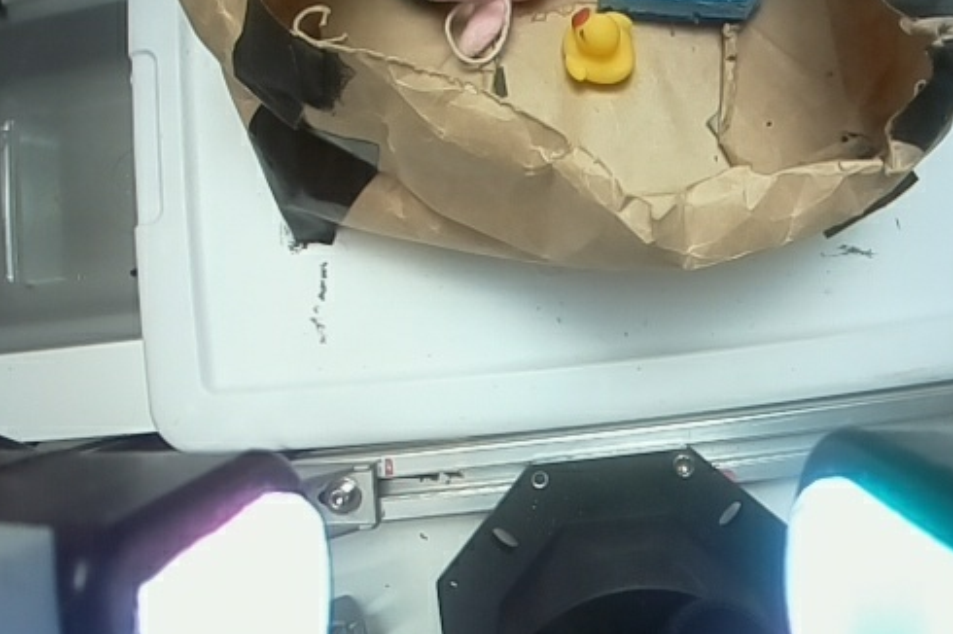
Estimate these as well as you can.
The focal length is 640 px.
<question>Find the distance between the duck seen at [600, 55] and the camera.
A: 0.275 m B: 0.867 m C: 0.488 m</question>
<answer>A</answer>
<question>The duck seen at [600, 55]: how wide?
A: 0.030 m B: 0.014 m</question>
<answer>A</answer>
